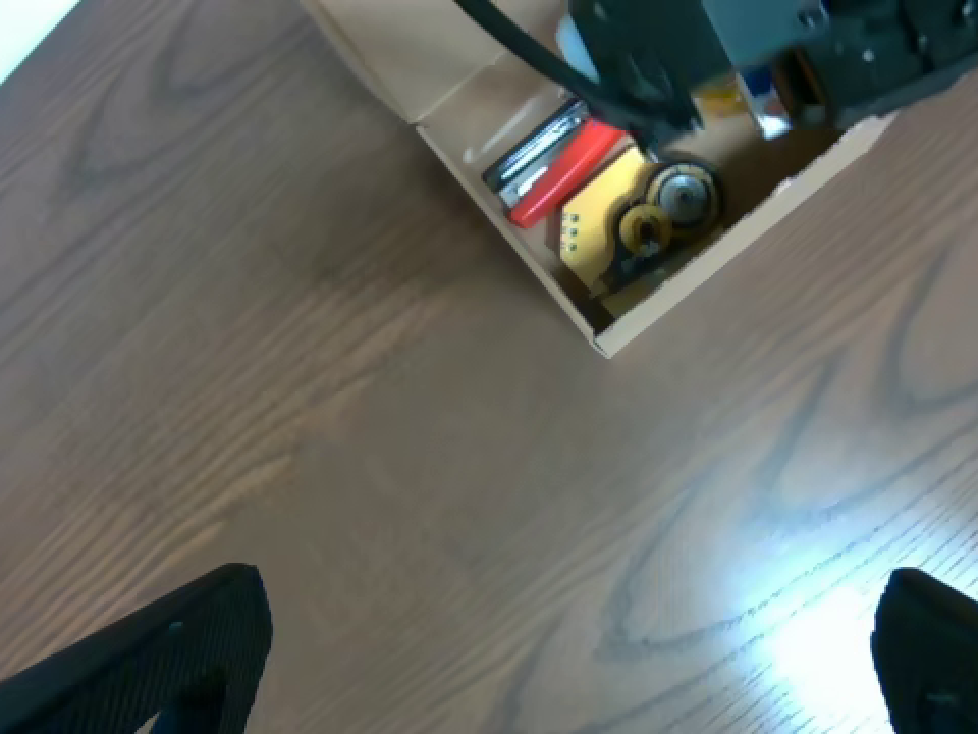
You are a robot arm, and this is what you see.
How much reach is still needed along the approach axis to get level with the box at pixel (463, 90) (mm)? 270 mm
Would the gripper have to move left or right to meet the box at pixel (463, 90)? left
